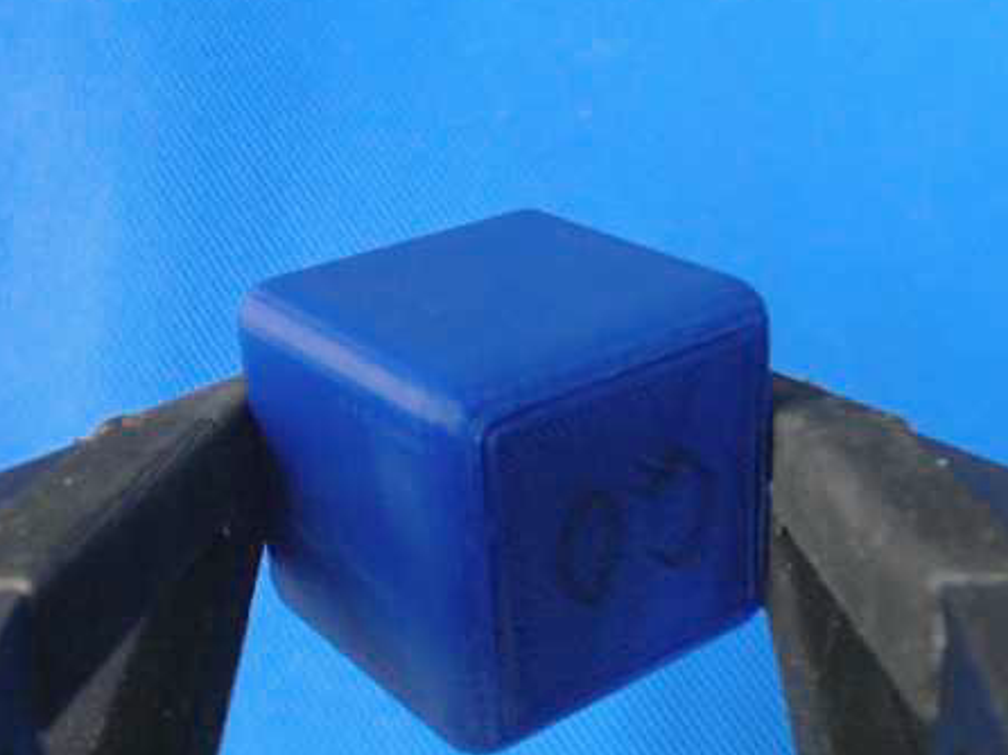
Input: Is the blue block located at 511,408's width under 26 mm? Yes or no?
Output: no
